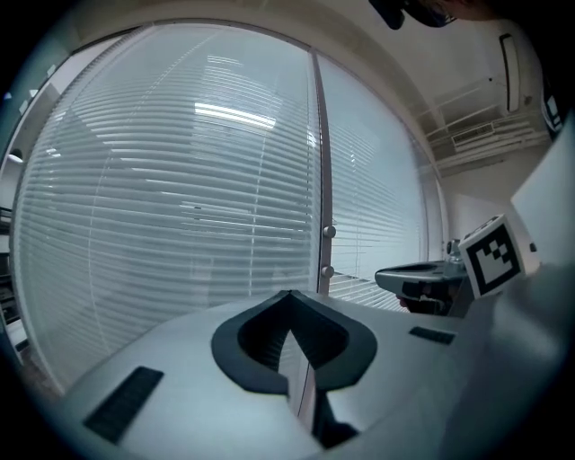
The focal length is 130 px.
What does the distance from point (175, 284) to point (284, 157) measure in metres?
0.343

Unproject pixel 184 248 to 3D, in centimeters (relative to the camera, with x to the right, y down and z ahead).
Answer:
(-18.0, 3.4, 20.1)

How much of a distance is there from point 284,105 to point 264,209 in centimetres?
32.5

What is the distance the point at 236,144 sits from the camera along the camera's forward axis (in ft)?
0.812

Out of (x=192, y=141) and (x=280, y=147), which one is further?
(x=280, y=147)

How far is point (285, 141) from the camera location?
0.983 feet

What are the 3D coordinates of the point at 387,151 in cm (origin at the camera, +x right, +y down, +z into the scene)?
(49.8, -39.2, 53.8)

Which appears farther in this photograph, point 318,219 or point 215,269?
point 318,219

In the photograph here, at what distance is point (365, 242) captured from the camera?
40.4cm

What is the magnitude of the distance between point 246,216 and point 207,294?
16.1 centimetres

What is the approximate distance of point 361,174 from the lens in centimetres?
42.4

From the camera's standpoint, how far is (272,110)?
0.292 metres

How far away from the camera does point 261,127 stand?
27.5 centimetres

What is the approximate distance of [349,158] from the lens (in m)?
0.406

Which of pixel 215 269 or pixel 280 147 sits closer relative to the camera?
pixel 215 269

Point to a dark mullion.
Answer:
(325,181)

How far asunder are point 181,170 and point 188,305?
250 millimetres

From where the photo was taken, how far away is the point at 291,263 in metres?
0.283
